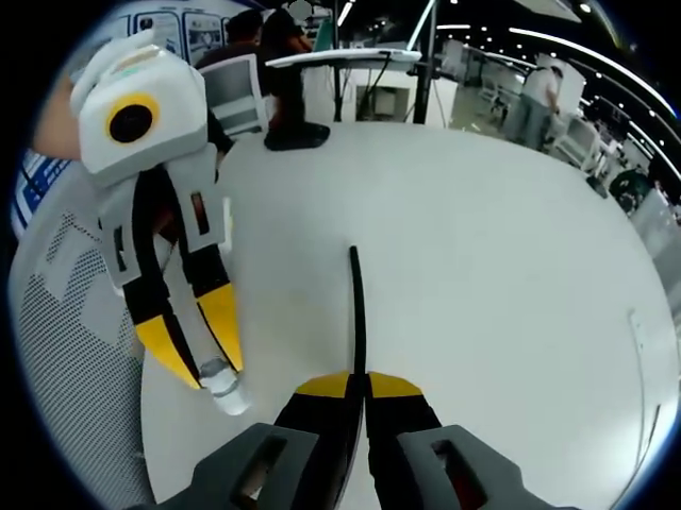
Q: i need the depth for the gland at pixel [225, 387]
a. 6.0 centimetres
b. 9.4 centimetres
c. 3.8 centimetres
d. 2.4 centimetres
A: b
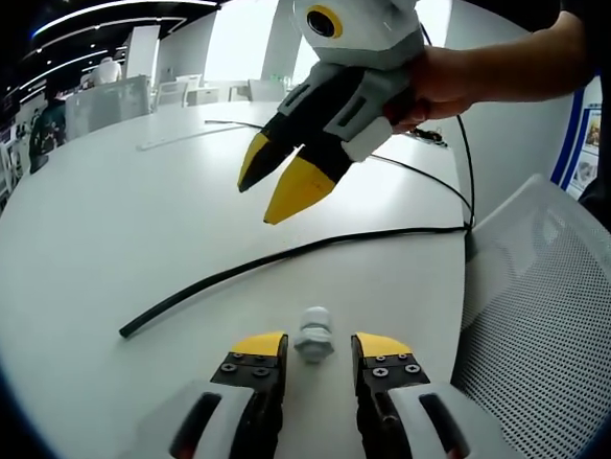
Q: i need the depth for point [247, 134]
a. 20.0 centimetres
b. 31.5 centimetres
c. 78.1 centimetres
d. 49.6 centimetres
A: d
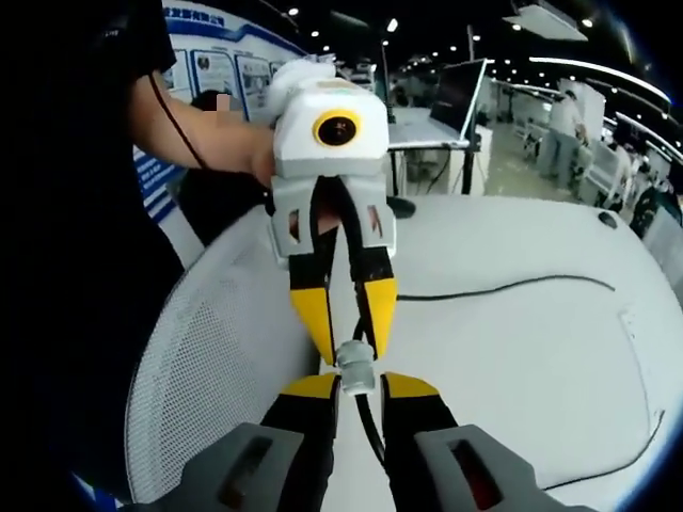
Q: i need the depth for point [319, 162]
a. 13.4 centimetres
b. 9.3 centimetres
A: a
